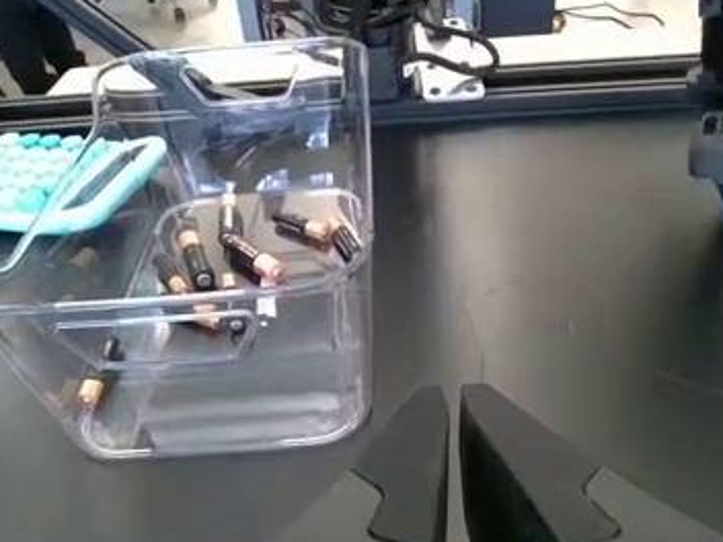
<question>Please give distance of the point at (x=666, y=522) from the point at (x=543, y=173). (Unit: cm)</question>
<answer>45.5</answer>
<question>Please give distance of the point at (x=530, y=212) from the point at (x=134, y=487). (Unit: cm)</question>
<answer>30.2</answer>
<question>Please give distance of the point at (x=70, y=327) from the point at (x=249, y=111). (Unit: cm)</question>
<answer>26.8</answer>
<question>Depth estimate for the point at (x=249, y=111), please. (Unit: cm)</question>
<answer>48.5</answer>
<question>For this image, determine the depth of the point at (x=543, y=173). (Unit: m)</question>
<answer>0.495</answer>
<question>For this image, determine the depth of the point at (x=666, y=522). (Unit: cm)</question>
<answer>6.3</answer>
